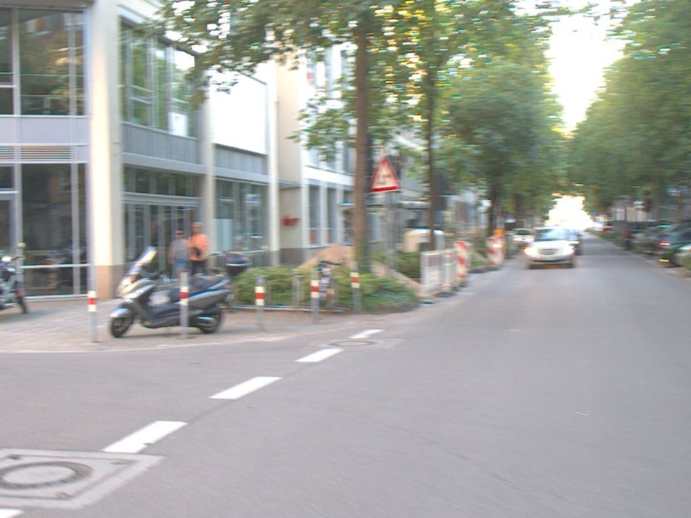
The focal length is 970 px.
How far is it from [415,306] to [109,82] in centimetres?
846

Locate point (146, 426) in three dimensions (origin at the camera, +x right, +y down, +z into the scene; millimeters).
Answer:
(-1567, 1260, 7568)

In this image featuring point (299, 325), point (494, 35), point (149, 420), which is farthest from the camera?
point (494, 35)

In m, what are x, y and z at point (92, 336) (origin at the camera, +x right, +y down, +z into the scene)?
(-4.02, 1.18, 15.13)

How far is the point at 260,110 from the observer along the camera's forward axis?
33002 mm

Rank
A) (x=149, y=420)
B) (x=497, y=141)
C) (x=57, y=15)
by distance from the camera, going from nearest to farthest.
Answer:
(x=149, y=420)
(x=57, y=15)
(x=497, y=141)

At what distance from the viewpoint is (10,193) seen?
830 inches

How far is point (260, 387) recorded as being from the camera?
9448mm

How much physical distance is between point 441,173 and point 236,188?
9.55m

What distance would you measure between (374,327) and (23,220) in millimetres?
9479

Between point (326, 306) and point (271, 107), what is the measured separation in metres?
16.8

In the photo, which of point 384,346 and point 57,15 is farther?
point 57,15

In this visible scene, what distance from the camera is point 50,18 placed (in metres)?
23.5

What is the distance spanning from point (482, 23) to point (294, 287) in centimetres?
1105

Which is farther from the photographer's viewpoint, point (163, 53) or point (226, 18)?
point (163, 53)

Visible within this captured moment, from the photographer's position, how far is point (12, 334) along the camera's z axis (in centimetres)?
1556

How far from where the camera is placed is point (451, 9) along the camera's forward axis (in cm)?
2639

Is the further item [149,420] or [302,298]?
[302,298]

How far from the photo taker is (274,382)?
966 centimetres

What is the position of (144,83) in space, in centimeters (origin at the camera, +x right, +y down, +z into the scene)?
(-576, -479, 2720)

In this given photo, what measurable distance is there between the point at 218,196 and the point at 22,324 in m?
13.0

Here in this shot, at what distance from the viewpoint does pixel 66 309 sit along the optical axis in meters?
19.3

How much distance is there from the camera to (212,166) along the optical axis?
92.6 feet
